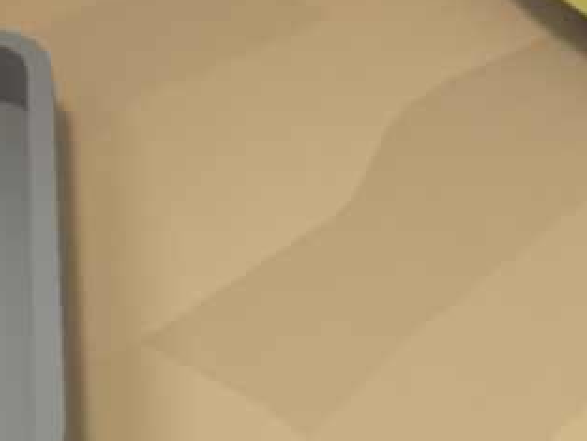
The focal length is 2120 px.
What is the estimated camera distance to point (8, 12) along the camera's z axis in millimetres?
538

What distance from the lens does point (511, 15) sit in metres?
0.53

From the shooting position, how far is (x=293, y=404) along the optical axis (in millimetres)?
439

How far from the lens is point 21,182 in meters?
0.49

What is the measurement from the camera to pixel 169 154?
1.628 ft

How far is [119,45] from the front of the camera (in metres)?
0.53
